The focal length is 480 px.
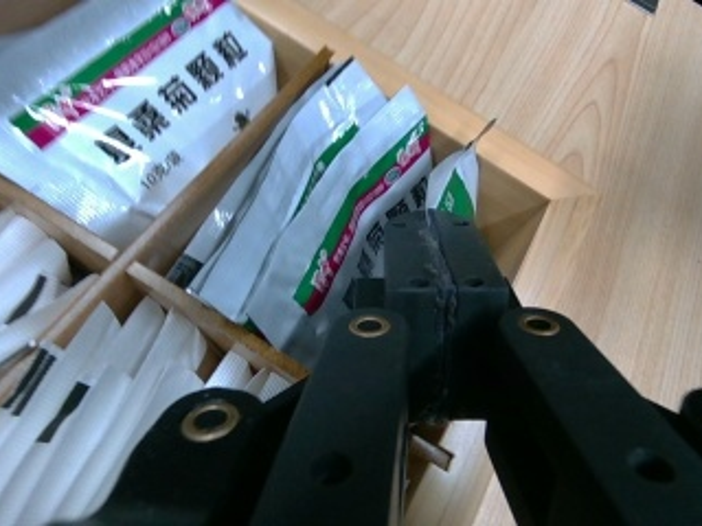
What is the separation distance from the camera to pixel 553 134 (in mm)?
227

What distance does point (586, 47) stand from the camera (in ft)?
0.846

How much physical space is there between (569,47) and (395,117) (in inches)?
7.84

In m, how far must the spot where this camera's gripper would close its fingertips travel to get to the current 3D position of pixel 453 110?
0.042

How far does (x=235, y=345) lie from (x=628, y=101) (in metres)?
0.255

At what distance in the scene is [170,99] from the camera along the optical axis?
4.44 inches

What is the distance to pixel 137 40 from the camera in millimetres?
111

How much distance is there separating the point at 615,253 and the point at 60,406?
0.210 meters

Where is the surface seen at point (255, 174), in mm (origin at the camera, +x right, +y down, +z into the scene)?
(-22, -21, 112)

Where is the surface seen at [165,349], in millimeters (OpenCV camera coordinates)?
(-34, 16, 91)

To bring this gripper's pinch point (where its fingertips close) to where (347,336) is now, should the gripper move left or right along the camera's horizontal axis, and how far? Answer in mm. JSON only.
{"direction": "left", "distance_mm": 20}

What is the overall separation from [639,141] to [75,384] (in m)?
0.264

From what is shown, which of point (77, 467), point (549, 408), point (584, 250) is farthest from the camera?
point (584, 250)

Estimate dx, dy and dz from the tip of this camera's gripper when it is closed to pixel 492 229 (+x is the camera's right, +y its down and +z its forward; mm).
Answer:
(20, -12, 20)

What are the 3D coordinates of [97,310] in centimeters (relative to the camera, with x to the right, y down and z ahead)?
(-4.5, 0.9, 9.0)

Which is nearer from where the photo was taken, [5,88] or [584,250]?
[5,88]

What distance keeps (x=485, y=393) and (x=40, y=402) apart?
0.074m

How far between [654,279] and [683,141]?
9.4cm

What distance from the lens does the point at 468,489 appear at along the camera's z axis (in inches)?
3.40

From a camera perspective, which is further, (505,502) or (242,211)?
(505,502)

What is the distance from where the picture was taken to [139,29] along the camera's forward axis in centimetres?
11.1

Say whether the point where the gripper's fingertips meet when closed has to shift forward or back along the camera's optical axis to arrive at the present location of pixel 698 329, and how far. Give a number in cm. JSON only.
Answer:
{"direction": "forward", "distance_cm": 8.7}

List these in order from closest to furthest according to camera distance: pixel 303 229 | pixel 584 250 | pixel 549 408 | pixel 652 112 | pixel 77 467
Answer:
pixel 549 408
pixel 77 467
pixel 303 229
pixel 584 250
pixel 652 112

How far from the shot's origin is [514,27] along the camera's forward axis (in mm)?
253

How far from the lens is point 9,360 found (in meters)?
0.083

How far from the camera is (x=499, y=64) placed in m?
0.240
